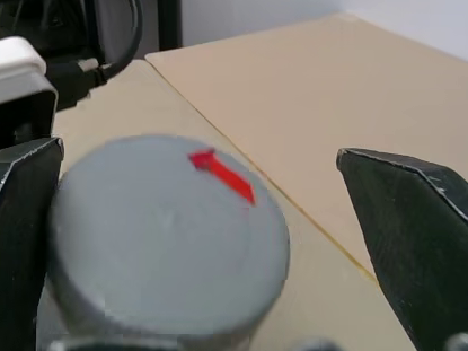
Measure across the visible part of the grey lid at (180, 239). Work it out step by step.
Physical span ≈ 4.5 cm
Endpoints: (49, 225), (288, 251)
Span in pixels = √((288 - 49)² + (251 - 225)²) = 240 px
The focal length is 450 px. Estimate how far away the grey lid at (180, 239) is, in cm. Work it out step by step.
Distance = focal length × physical span / span in pixels = 450 × 4.5 / 240 = 8.4 cm
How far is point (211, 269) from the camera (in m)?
0.078
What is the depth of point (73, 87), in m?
0.191
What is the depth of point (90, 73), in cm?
19.6
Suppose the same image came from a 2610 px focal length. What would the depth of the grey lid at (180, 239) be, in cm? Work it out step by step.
Distance = focal length × physical span / span in pixels = 2610 × 4.5 / 240 = 48.9 cm
